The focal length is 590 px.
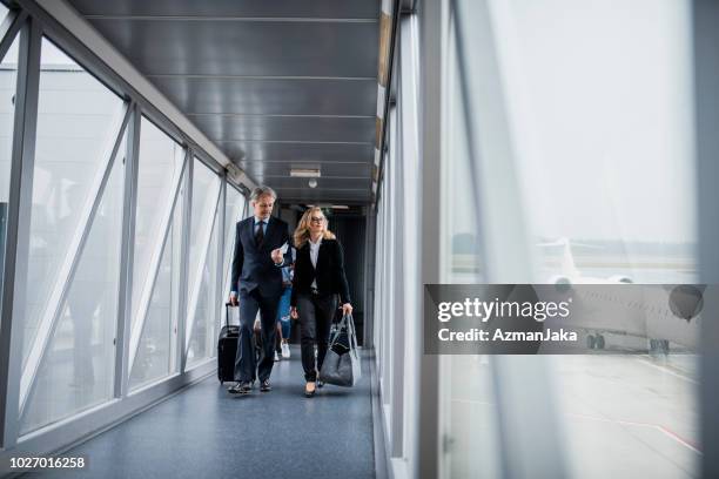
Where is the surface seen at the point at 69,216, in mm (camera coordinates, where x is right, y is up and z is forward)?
(-1705, 135, 3486)

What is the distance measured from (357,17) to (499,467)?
2.72 metres

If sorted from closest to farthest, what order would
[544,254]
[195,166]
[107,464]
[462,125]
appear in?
[544,254] → [462,125] → [107,464] → [195,166]

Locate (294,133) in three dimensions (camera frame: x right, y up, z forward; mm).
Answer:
(-623, 1016, 5656)

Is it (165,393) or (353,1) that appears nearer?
(353,1)

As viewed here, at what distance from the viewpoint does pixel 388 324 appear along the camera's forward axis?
396 centimetres

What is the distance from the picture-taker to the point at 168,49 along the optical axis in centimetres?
365

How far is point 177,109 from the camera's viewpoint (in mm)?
4941

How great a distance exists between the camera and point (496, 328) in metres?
1.10

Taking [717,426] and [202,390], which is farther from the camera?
[202,390]

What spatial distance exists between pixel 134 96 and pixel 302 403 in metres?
2.56

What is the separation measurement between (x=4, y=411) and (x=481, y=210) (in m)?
2.59

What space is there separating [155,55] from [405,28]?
1821 mm

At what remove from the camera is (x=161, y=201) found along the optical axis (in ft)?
16.9

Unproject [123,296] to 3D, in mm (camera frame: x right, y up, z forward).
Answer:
(-1629, -394, 4094)

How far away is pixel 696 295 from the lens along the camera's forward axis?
54cm

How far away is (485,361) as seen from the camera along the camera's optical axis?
114 cm

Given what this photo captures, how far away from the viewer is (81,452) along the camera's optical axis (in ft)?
10.4

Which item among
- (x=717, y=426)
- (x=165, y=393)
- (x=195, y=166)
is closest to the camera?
(x=717, y=426)

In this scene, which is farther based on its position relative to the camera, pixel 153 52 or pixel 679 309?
pixel 153 52

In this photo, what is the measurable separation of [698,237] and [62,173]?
350cm

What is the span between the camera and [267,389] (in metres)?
4.99

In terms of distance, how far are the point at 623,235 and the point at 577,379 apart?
0.64 feet
